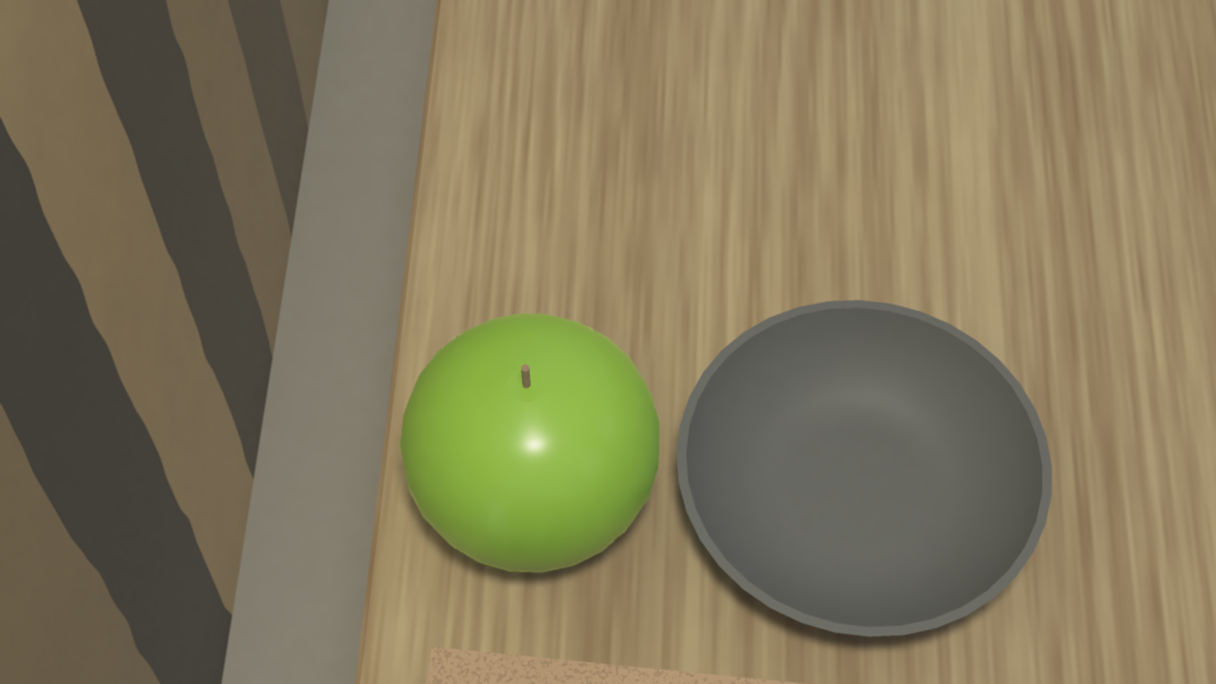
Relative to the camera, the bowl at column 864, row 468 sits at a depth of 619 mm.
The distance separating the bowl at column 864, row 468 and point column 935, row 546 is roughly 35 mm.
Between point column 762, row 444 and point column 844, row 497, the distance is 32 mm.
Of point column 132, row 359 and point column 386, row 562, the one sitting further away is point column 132, row 359.
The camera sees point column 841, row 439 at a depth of 624 mm.
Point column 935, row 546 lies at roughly 605 mm from the camera.
